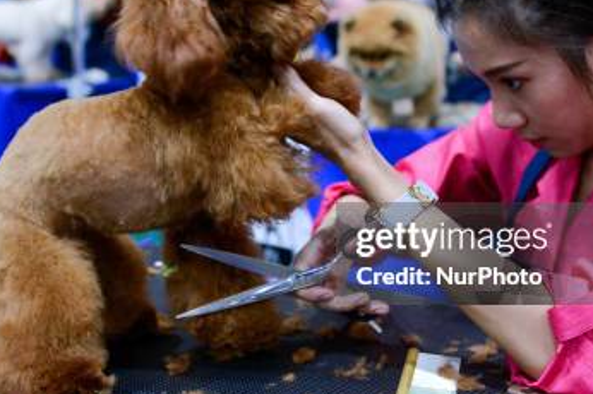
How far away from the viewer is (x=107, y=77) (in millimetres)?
2827

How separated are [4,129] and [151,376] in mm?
1545

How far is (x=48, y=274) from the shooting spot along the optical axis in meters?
0.68

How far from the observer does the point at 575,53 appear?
28.5 inches

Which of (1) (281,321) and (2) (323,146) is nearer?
(2) (323,146)

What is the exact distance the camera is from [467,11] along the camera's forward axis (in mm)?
758

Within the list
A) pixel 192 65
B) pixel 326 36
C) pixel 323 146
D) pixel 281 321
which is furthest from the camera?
pixel 326 36

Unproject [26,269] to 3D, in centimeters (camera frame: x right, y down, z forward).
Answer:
(-26, 7, 68)

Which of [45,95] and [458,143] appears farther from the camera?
[45,95]

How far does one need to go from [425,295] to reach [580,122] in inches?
12.4

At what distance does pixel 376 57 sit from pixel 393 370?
43.5 inches

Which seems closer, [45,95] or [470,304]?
[470,304]

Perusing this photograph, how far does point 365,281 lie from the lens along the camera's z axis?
2.93 feet

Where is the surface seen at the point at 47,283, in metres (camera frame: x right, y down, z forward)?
(-0.23, 0.08, 0.67)

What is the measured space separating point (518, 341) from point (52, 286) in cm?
46

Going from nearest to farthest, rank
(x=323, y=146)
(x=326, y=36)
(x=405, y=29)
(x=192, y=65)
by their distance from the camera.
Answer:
(x=192, y=65) < (x=323, y=146) < (x=405, y=29) < (x=326, y=36)

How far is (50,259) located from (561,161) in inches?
23.8

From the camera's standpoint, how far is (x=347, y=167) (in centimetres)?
74

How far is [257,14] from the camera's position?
0.66m

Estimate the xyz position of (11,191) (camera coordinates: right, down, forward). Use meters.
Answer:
(-0.28, -0.01, 0.70)

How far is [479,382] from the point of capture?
0.79 meters

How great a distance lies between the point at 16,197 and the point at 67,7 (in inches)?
105

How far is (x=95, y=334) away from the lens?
71 centimetres
